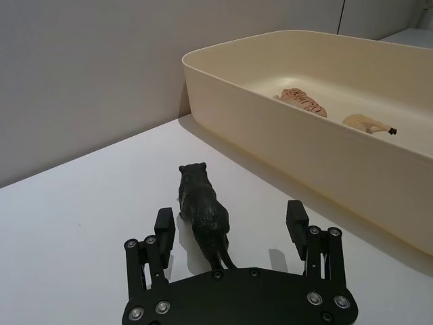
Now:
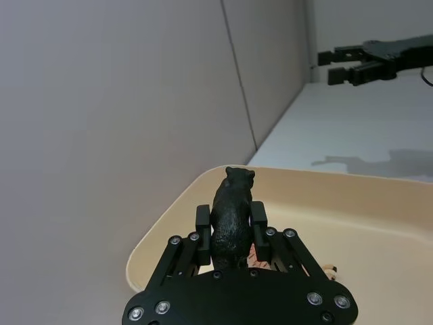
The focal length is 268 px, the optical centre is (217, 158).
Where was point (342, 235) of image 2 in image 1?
[403, 124]
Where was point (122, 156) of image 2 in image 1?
out of view
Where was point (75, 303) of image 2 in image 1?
[128, 50]
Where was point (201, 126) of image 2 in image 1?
out of view
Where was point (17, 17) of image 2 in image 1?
out of view
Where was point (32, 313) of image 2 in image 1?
[95, 23]
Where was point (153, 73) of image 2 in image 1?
out of view
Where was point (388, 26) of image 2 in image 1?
out of view
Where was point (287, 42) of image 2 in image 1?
out of view
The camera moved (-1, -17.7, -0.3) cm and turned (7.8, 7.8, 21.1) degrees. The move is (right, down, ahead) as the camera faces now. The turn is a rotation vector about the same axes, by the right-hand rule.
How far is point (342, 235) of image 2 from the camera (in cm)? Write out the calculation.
Match in image 1: (403, 124)
Lens distortion: small
Without the rotation = (403, 124) rotated by (-7.8, -7.8, -21.1) degrees = (335, 109)
Shift in y = 109 - 235 = -126 px
Pixels from centre = 109 - 158 = -49 px
Depth = (focal length · move down - pixels from centre · move ahead) / shift = (268 · (-17.7) - (-49) · (-0.3)) / (-126) = (-4743.6 - 14.7) / (-126) = -4758.3 / (-126) = 37.8 cm
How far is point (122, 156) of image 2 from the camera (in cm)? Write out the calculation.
Match in image 1: out of view, so can't triangulate
Estimated depth ≈ 31.9 cm
